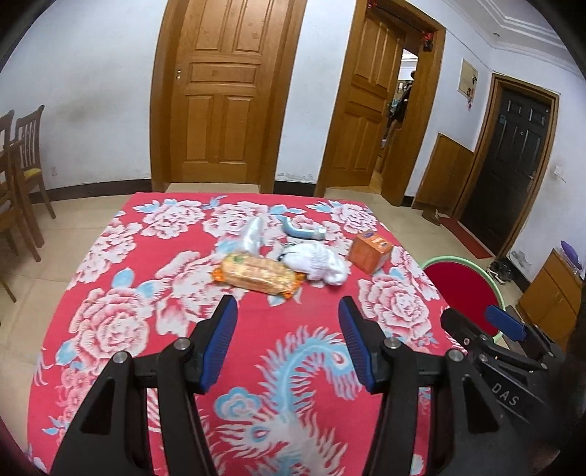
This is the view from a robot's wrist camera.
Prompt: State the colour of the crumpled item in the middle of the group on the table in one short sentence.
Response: The crumpled item is white.

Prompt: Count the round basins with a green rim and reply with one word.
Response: One

Prompt: What distance is there between point (240, 302) and the red flowered tablecloth @ (175, 329) in centimeters? No need to be exact. Answer in JSON.
Response: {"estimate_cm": 8}

Prompt: How far is the spot @ (258, 274) from me, looking through this camera in centimeters? No need to be exact. Answer in JSON.
Response: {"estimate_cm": 25}

Prompt: From the camera, how far is the orange carton @ (370, 250) in centimeters? No need to be exact. Answer in JSON.
Response: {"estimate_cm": 30}

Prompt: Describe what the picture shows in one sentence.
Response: Black gripper fingers reach over a table covered with a red floral cloth, which holds a few small items including a crumpled white one, in a room with wooden doors and a green-rimmed basin to the right.

Prompt: what depth is the red flowered tablecloth @ (175, 329) at
In centimeters, please. No need to be exact. Answer in JSON.
Response: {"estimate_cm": 19}

